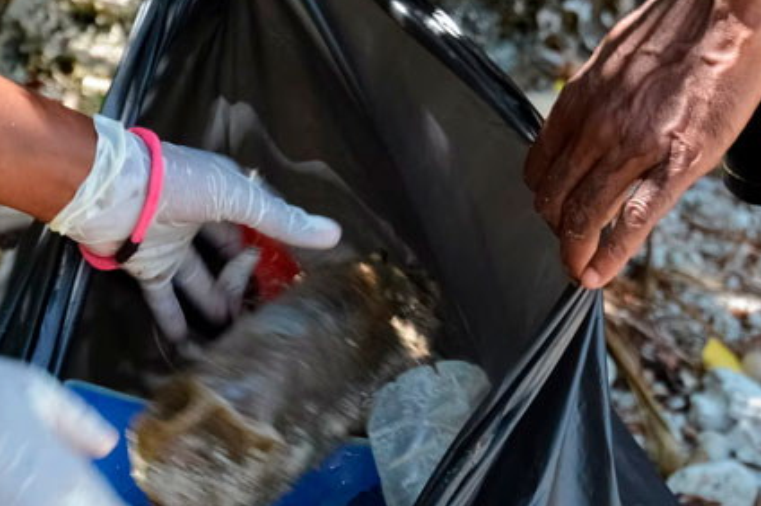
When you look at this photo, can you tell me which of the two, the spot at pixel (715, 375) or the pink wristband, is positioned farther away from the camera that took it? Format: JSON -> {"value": "spot at pixel (715, 375)"}
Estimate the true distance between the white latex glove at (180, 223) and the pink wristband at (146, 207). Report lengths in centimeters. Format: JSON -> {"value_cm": 4}
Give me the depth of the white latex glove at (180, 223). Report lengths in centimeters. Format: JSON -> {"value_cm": 150}
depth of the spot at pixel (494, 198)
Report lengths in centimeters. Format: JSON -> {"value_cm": 147}
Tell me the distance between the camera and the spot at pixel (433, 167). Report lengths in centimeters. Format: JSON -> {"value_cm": 150}
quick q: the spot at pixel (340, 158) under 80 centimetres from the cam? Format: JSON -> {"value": false}
